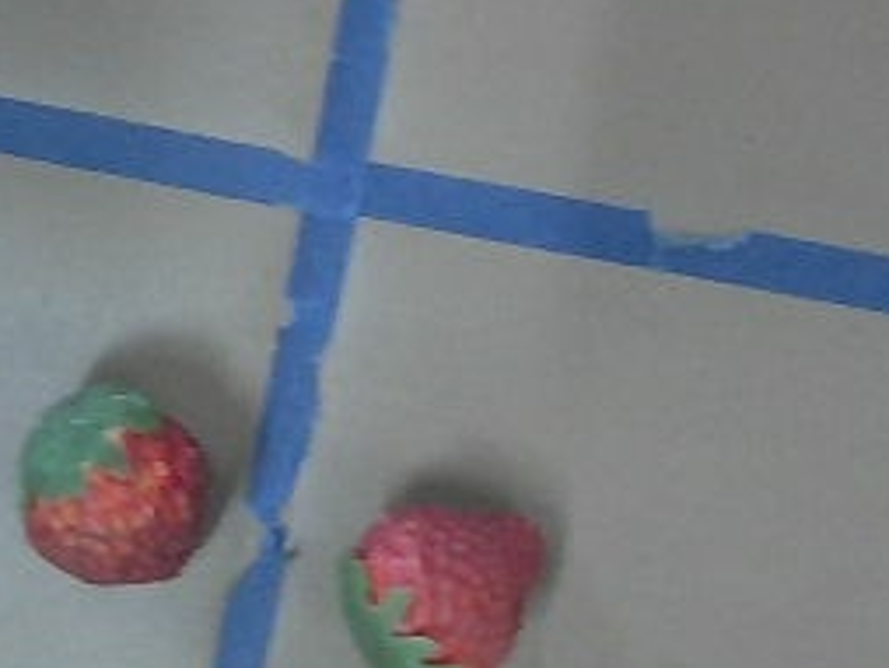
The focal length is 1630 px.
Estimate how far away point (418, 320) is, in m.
0.28
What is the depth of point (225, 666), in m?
0.30
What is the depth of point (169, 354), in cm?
28.6
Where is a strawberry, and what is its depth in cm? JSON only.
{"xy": [439, 578], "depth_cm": 26.3}
